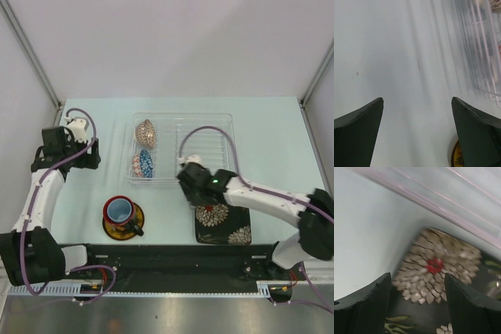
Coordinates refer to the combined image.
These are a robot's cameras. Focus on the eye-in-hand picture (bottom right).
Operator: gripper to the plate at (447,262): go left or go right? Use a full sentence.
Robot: Compared with the jaws, the plate at (447,262) is off to the right.
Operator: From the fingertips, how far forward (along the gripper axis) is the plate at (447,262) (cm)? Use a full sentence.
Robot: The forward distance from the fingertips along the gripper's axis to the plate at (447,262) is 5.3 cm.
